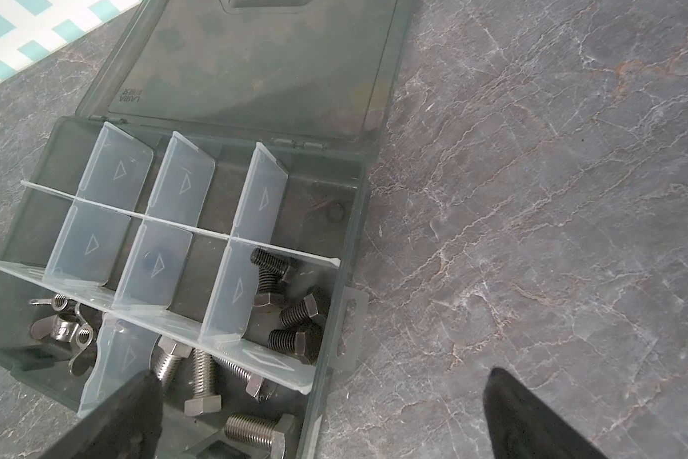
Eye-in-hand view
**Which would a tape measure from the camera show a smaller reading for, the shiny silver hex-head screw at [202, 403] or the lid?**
The shiny silver hex-head screw

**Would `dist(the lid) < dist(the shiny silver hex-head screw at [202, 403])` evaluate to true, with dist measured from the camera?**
No

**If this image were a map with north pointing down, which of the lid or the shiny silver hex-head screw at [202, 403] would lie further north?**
The shiny silver hex-head screw

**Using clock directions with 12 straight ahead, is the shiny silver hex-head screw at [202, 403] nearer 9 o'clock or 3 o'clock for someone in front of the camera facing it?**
3 o'clock

